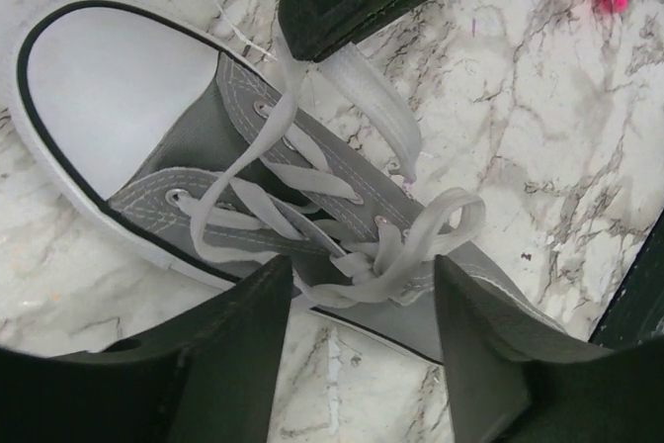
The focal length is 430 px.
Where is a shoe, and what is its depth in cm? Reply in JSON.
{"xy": [188, 156], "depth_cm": 15.3}
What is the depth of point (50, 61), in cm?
13.7
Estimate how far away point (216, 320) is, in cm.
8.7
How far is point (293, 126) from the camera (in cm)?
16.8
